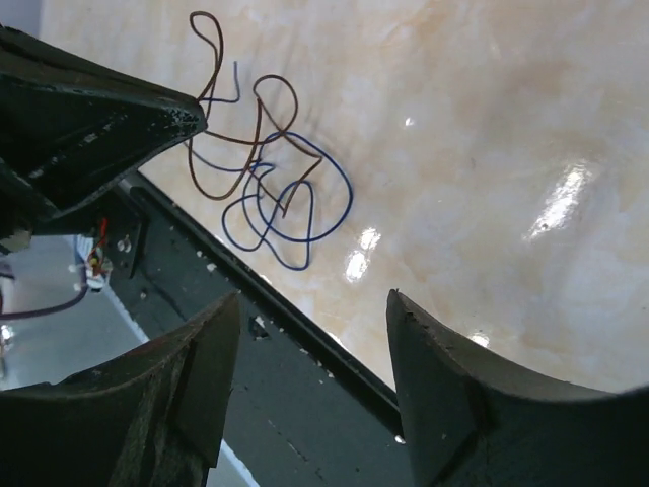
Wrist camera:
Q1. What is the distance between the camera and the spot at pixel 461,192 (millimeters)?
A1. 187

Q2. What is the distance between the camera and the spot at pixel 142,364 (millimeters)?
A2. 81

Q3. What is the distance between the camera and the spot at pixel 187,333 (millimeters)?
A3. 101

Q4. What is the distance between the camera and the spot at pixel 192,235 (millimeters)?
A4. 329

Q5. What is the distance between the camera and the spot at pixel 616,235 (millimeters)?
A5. 151

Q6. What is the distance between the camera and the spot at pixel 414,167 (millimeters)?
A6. 201

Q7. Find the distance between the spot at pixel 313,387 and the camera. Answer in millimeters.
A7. 252

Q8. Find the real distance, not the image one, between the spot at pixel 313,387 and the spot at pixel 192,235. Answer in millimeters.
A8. 162

